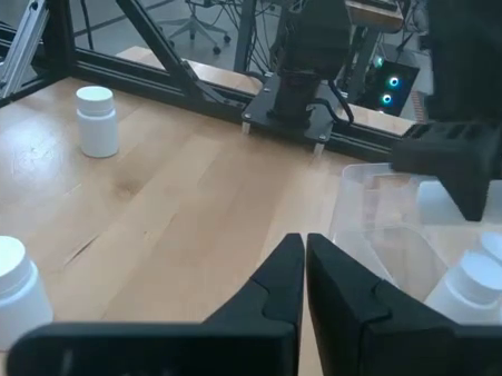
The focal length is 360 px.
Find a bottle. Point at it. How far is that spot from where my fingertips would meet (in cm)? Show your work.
Where the fingertips would meet: at (302, 261), depth ≈ 10.9 cm
Bottle: at (94, 96), depth ≈ 37.8 cm
Forward = object depth - fingertip depth = 37.8 - 10.9 = 26.9 cm
Right of the fingertips ≈ -19.2 cm
Down from the fingertips ≈ -12.6 cm
Straight-line distance = √(forward² + right² + down²) = √(26.9² + (-19.2)² + (-12.6)²) = 35.4 cm
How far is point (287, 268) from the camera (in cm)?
8.2
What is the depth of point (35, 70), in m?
0.524
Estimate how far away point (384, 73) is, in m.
2.158
